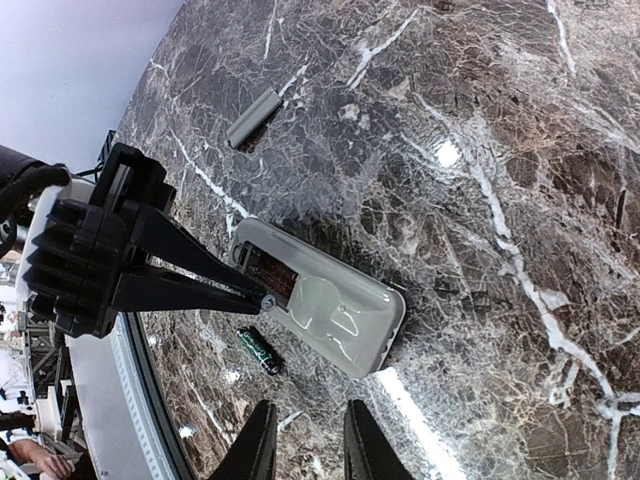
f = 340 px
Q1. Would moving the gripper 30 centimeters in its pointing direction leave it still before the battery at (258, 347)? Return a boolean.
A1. False

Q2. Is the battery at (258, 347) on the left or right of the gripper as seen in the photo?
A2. Going by the photo, left.

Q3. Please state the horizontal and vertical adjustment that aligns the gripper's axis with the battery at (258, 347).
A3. It's 3.6 centimeters to the left and 7.3 centimeters down in the gripper's frame.

